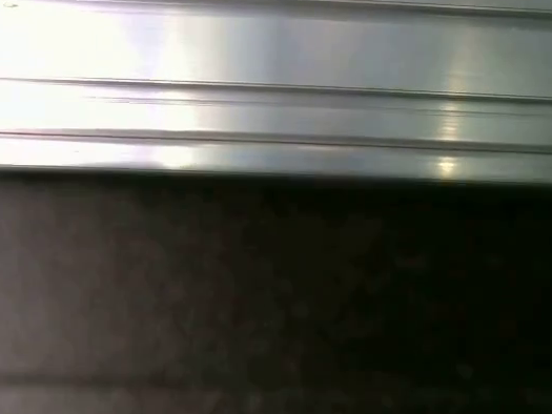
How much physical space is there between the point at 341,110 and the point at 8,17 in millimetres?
158

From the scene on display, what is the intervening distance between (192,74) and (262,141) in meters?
0.044

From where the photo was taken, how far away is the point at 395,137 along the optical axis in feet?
0.631

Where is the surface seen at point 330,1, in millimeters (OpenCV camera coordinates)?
(25, -93, 191)

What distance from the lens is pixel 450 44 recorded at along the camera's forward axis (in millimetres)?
190

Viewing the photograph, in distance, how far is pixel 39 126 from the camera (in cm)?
20.1

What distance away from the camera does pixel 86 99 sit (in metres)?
0.199

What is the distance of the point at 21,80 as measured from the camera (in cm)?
20.0

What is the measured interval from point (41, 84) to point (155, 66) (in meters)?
0.054

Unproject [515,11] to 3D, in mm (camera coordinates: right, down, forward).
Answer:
(108, -89, 186)

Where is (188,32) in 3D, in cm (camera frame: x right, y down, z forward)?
(-4.0, -8.0, 19.5)

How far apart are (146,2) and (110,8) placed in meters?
0.017

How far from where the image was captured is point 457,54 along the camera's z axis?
190 mm

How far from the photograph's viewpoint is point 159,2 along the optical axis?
0.640 ft

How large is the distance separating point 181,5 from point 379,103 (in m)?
0.100

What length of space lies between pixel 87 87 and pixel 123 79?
0.68 inches

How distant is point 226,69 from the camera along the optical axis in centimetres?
19.5

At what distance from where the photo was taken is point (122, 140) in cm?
19.8
